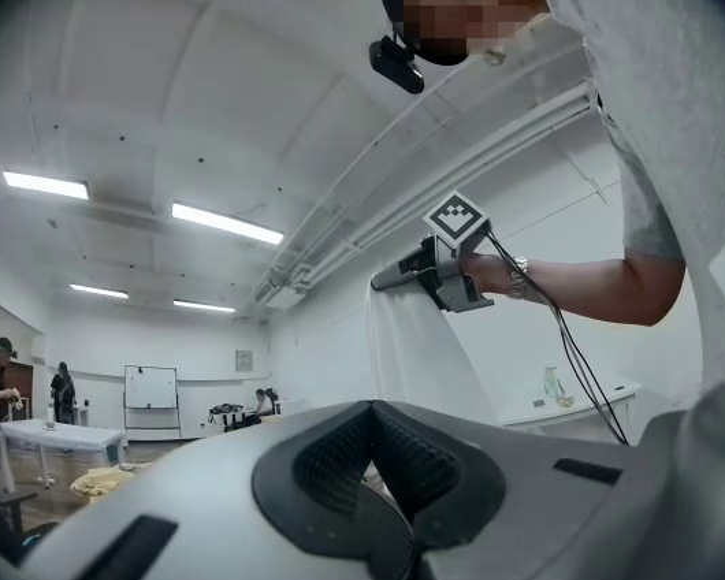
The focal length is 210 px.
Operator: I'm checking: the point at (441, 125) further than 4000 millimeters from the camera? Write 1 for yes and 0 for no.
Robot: 0
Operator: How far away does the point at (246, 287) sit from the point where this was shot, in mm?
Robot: 4403
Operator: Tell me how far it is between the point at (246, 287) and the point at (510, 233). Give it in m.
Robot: 4.918
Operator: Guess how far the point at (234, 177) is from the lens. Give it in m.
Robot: 2.284
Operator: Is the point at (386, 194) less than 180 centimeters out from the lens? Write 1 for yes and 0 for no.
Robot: 0
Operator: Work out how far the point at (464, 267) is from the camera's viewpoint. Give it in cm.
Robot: 27.6
